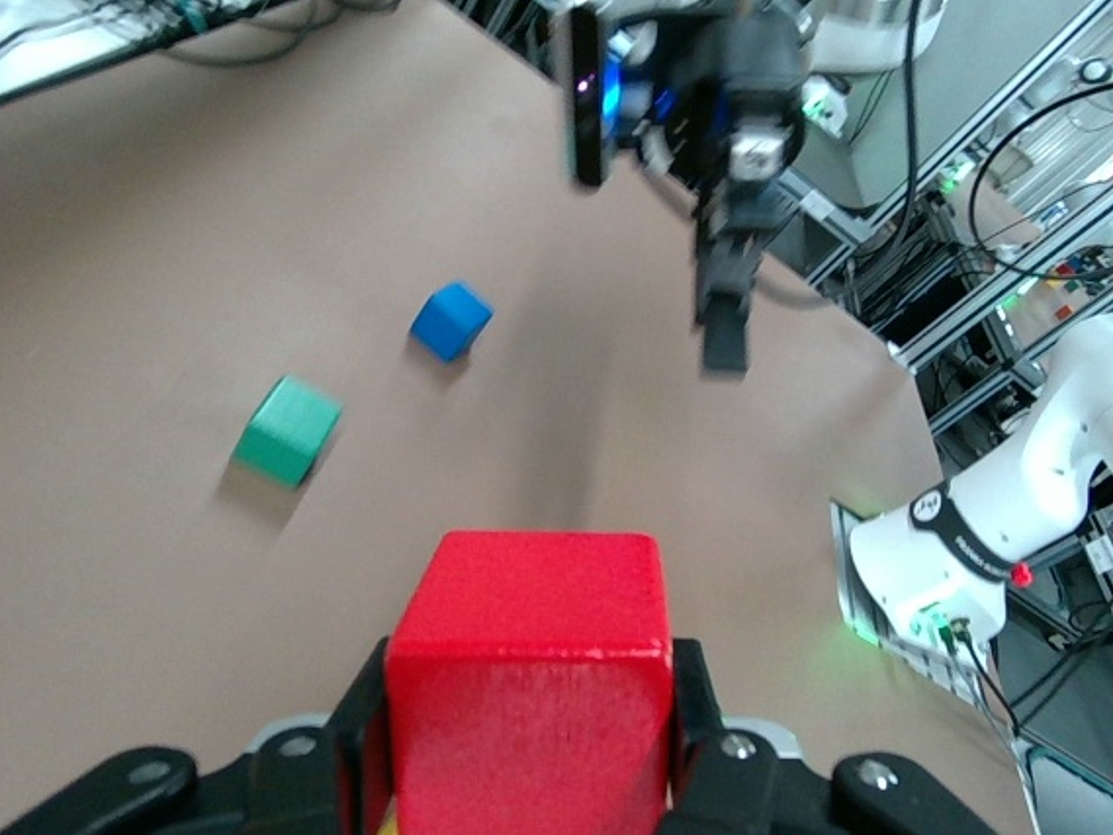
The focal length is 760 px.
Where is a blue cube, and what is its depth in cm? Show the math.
Location: (454, 313)
Endpoints: (429, 349), (473, 291)
Size in the image = sqrt((473 - 429)**2 + (349 - 291)**2) = 73 px
Physical size ~ 7.1 cm
Distance = focal length * physical size / size in the image = 760 * 7.1 / 73 = 73.9 cm
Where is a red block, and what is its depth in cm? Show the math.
Location: (529, 648)
Endpoints: (388, 692), (671, 692)
Size in the image = 671 - 388 = 283 px
Physical size ~ 5.0 cm
Distance = focal length * physical size / size in the image = 760 * 5.0 / 283 = 13.4 cm
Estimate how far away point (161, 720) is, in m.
0.424
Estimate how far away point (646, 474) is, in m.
0.826
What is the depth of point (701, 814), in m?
0.093
